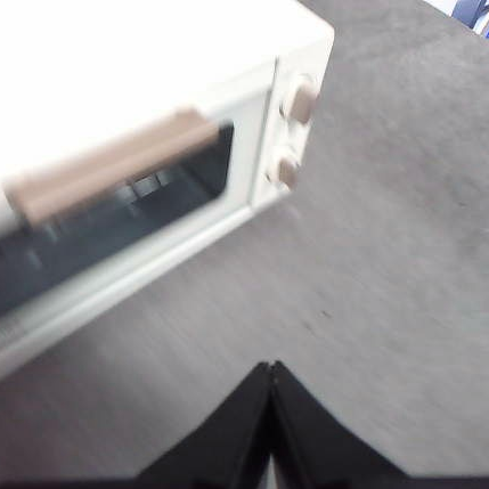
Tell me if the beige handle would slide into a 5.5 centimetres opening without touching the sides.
Yes.
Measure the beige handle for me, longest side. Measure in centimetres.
13.6
